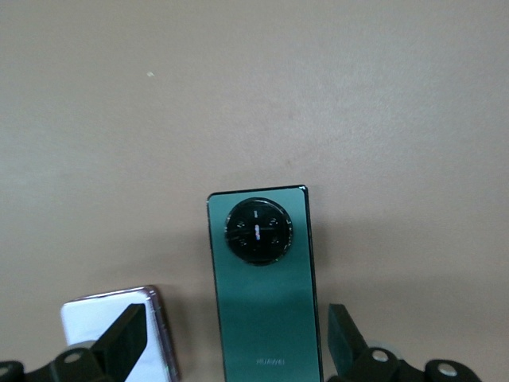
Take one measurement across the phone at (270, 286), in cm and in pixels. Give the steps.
True span ≈ 6.9 cm
Edge pixels: (215, 291), (314, 283)
Span in pixels = √((314 − 215)² + (291 − 283)²) = 99 px
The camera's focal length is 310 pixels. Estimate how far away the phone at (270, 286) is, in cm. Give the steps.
Depth = focal length × true span ÷ span in pixels = 310 × 6.9 ÷ 99 = 21.6 cm
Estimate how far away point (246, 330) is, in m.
0.217
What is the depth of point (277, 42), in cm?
21.3
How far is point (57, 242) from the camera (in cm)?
24.2
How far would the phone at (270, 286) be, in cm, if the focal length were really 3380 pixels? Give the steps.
Depth = focal length × true span ÷ span in pixels = 3380 × 6.9 ÷ 99 = 235.6 cm
